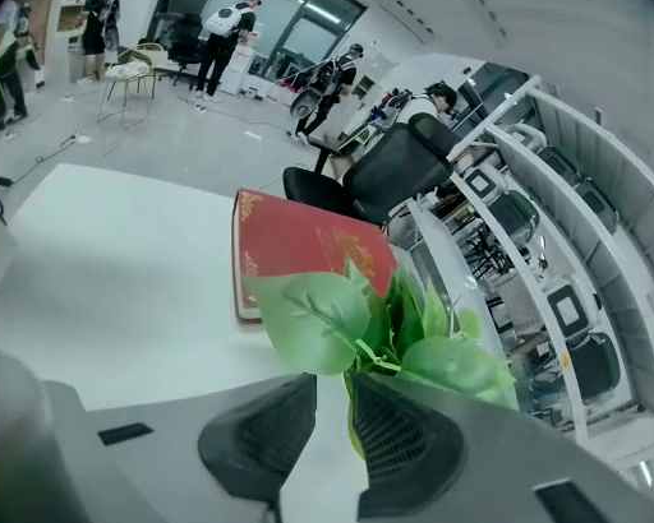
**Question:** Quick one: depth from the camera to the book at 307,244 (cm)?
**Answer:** About 25.6 cm

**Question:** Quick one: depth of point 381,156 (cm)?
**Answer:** About 109.7 cm

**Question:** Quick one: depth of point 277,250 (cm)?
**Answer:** About 21.9 cm

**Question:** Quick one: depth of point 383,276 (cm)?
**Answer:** About 30.7 cm

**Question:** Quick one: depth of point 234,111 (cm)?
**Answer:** About 225.0 cm

